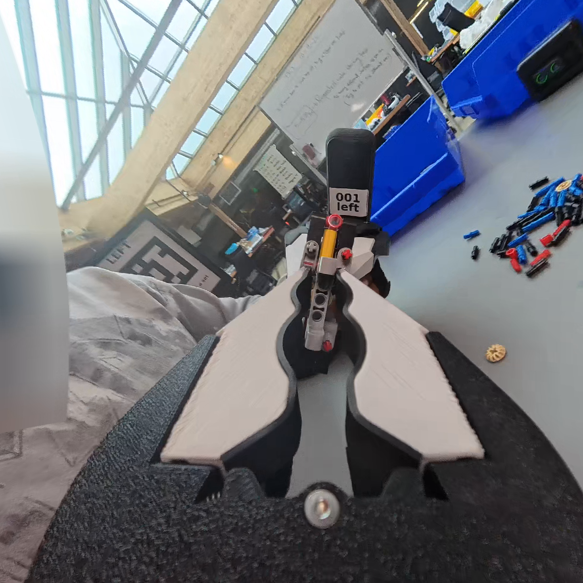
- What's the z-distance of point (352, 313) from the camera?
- 10.2cm
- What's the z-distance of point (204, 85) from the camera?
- 516.0cm
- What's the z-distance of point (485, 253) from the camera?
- 28.4cm
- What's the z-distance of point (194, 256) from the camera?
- 100.2cm
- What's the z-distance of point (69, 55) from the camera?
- 543.5cm
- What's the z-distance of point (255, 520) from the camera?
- 5.0cm
